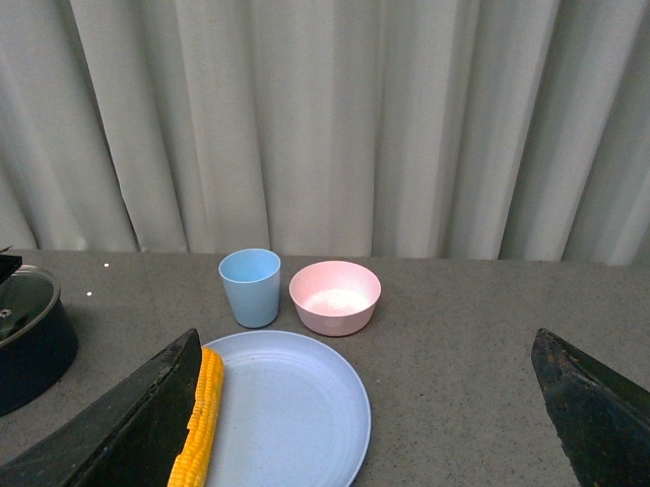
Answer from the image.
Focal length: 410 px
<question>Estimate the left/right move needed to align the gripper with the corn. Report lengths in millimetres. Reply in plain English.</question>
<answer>Close to 117 mm left.</answer>
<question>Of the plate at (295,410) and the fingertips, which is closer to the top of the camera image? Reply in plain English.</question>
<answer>The fingertips are nearer the top of the camera image than the plate at (295,410).</answer>
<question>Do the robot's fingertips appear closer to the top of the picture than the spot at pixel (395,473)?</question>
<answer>Yes.</answer>
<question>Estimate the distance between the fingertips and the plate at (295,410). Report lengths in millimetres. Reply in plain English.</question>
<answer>Close to 348 mm.</answer>
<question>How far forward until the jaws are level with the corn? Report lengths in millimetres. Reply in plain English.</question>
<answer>Something like 115 mm.</answer>
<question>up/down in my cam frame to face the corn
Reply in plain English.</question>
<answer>The gripper should go down.</answer>
